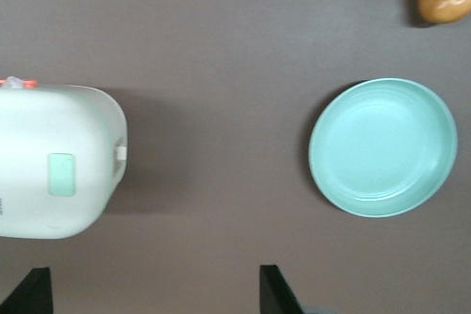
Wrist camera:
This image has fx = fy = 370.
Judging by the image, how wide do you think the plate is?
about 20.2 cm
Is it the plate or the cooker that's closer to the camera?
the cooker
